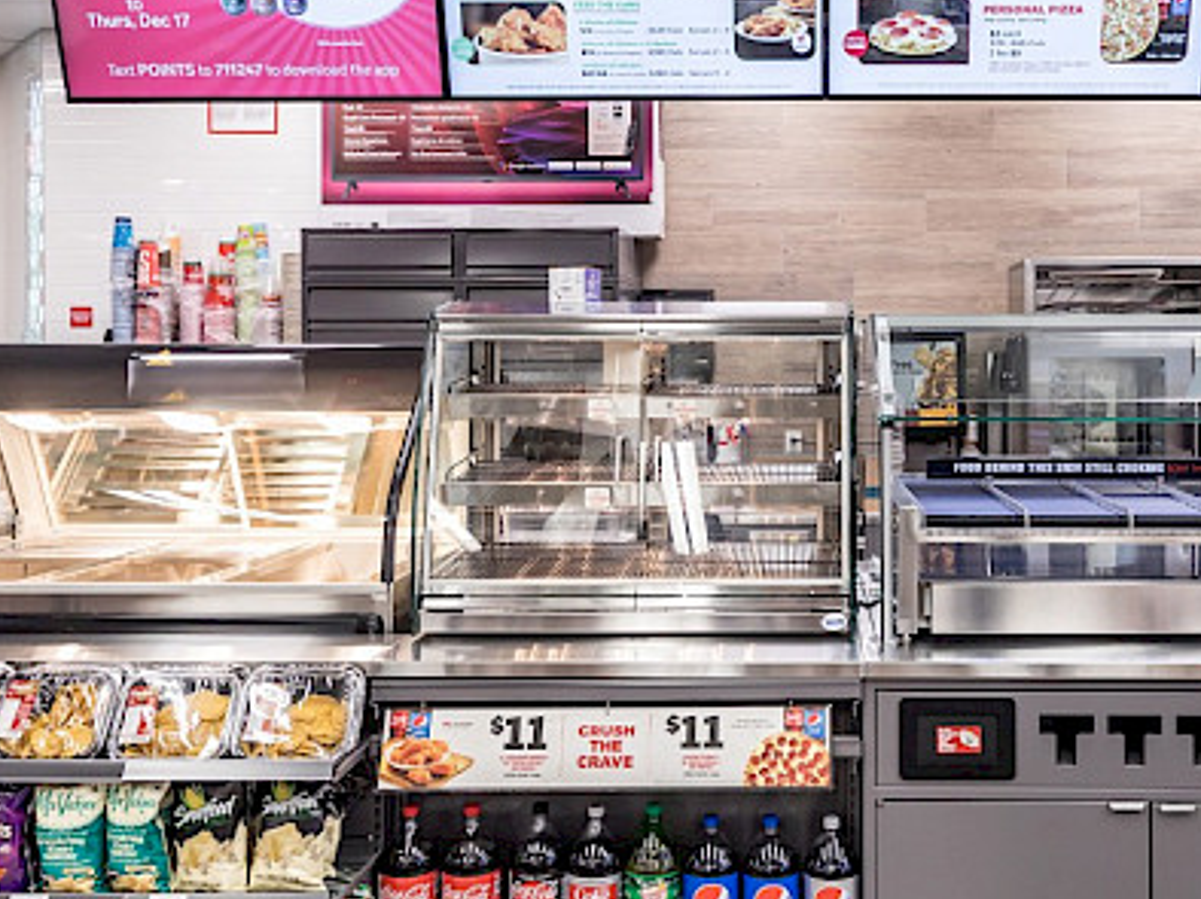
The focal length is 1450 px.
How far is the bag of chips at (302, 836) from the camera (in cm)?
276.6
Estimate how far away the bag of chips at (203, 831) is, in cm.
274.8
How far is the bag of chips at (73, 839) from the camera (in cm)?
275.2
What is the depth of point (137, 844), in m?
2.75
